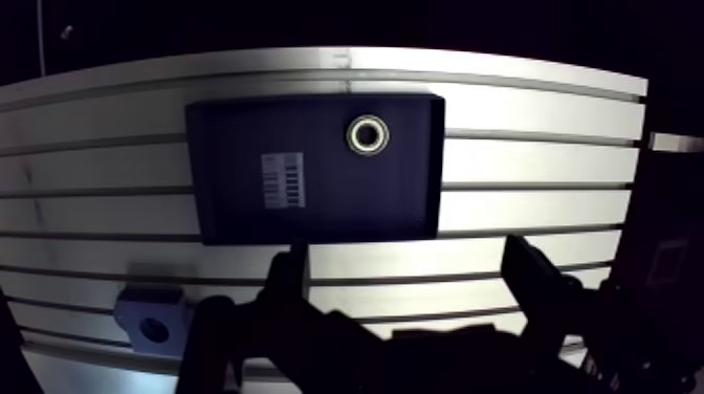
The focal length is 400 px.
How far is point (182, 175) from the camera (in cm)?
35.3
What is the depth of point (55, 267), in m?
0.386
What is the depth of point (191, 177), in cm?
35.4
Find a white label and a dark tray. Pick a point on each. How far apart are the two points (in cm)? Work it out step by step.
White label: at (280, 180), depth ≈ 35.1 cm
Dark tray: at (313, 215), depth ≈ 36.3 cm
Offset across the image ≈ 4.2 cm
Depth offset = 36.3 − 35.1 = 1.2 cm
Straight-line distance = √(offset across the image² + depth offset²) = √(4.2² + 1.2²) = 4.4 cm
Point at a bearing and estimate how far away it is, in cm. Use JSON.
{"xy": [368, 132], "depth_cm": 33.5}
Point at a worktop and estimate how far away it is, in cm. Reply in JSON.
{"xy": [544, 114], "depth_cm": 34.1}
